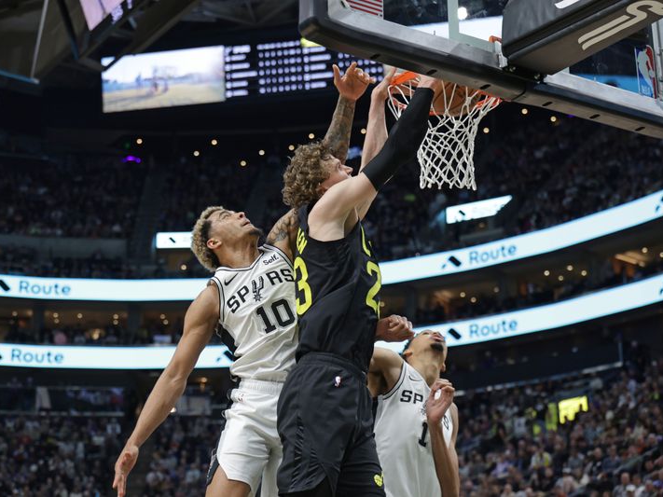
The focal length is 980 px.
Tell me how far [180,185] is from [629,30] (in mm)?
31289

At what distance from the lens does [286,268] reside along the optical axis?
15.2ft

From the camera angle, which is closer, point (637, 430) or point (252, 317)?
point (252, 317)

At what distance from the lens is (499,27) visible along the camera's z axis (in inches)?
179

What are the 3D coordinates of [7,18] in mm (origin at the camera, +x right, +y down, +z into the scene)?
(-5266, -3748, 15853)

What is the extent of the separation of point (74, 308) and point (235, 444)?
28.7 m

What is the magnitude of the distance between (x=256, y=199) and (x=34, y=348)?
9.46 meters

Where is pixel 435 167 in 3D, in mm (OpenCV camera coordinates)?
(652, -511, 6153)

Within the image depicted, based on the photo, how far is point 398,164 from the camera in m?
3.94

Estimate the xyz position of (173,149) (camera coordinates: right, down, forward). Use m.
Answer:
(-5.85, -3.67, 36.18)

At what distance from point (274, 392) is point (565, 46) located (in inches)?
79.5

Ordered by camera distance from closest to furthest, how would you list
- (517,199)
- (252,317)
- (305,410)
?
(305,410) → (252,317) → (517,199)

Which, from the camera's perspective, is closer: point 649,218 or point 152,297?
point 649,218

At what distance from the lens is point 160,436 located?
26358 mm

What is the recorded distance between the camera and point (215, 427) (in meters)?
26.3

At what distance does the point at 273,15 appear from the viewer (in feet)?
98.9

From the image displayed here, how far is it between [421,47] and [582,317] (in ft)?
72.1

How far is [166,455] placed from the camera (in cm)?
2491

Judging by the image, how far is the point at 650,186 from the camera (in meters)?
24.1

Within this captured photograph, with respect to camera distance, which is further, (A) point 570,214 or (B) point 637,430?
(A) point 570,214

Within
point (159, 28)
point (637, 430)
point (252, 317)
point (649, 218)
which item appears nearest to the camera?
point (252, 317)

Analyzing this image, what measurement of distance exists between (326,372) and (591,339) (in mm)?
24972

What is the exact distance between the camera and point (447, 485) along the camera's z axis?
5317mm
